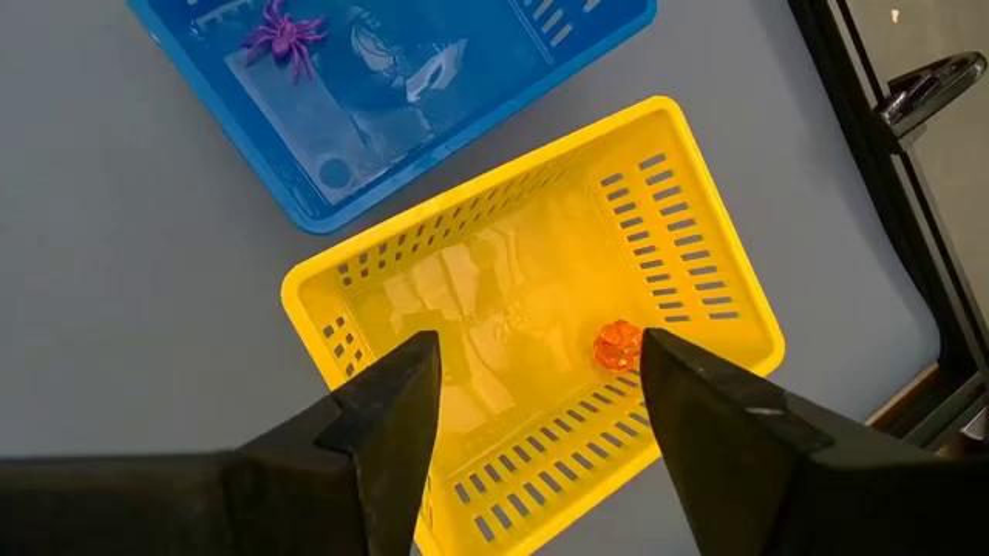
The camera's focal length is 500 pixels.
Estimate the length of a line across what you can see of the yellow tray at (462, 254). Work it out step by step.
Physical size ≈ 11.5 cm
Edges: (469, 181), (619, 487)
Apparent size = √((619 − 469)² + (487 − 181)²) = 341 px
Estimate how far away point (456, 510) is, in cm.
18.7
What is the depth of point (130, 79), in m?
0.183
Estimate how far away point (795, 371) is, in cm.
26.5
